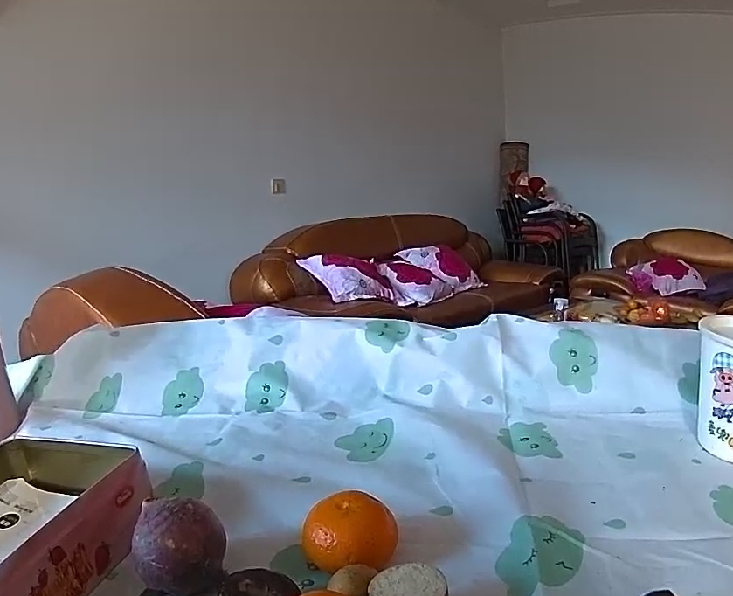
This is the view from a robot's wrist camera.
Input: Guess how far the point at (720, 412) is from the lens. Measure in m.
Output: 0.32 metres
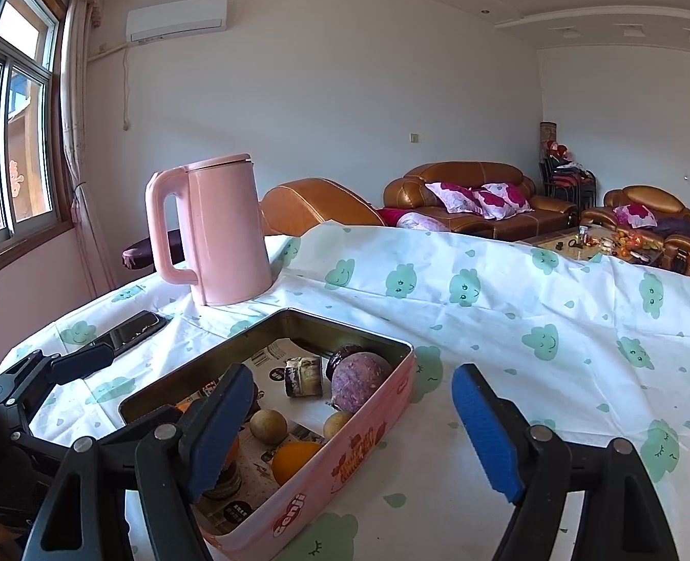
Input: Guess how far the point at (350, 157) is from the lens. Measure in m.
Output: 2.56 metres
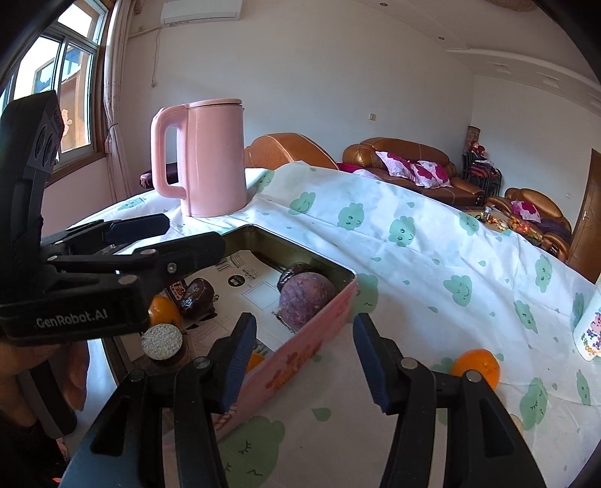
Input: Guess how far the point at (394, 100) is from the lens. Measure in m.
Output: 2.37 metres
